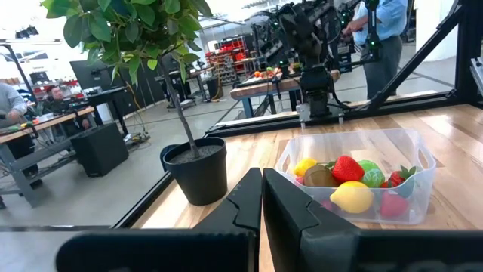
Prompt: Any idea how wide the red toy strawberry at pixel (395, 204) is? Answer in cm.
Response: 2.9

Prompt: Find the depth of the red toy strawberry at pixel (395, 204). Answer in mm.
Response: 292

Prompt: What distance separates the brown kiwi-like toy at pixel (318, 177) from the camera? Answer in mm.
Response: 361

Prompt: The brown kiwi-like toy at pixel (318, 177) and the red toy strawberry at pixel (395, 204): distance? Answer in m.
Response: 0.102

